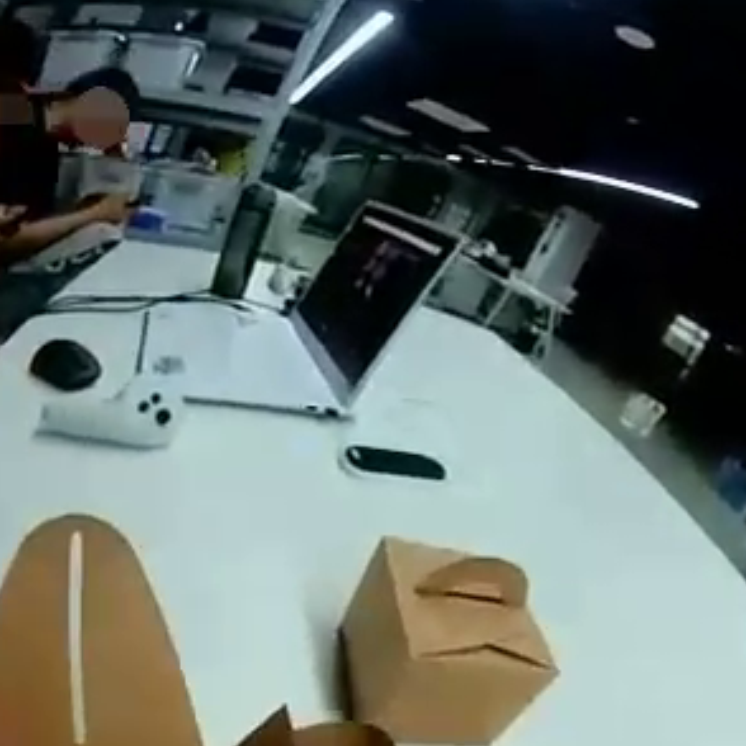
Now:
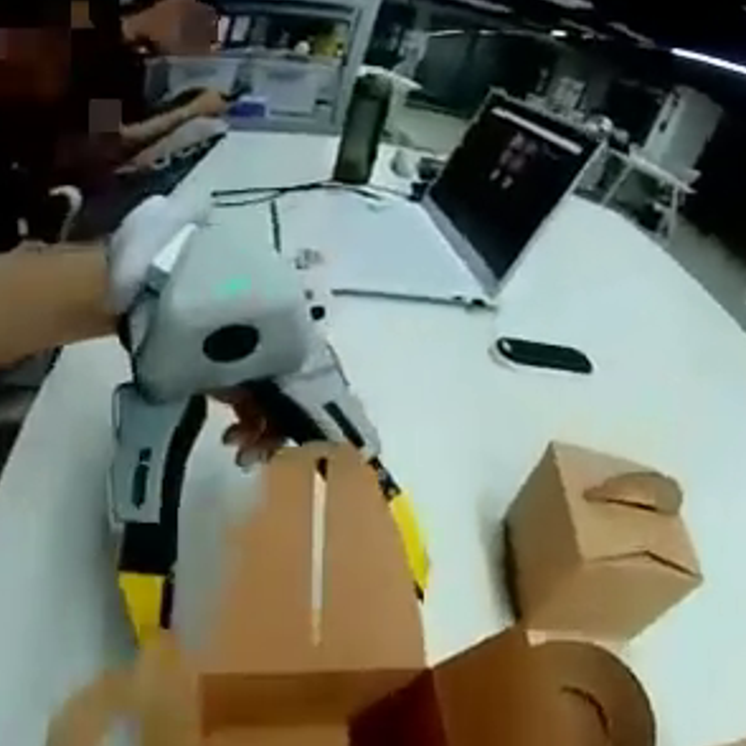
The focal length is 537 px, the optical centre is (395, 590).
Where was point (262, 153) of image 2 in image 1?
[150, 263]
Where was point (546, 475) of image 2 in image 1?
[378, 573]
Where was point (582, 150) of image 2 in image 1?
[441, 251]
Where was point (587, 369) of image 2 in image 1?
[439, 475]
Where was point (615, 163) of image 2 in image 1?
[495, 288]
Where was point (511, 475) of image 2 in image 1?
[348, 583]
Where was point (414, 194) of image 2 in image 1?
[285, 309]
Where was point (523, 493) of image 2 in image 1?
[357, 597]
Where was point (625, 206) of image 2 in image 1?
[502, 330]
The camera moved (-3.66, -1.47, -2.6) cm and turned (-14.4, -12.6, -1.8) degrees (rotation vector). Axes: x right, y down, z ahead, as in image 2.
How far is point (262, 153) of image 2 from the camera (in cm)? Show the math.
Same point in image 1: (150, 263)
Lens distortion: too large to triangulate
Estimated depth ≈ 83.4 cm
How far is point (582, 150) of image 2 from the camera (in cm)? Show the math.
Same point in image 1: (441, 251)
Lens distortion: too large to triangulate
Estimated depth ≈ 40.1 cm
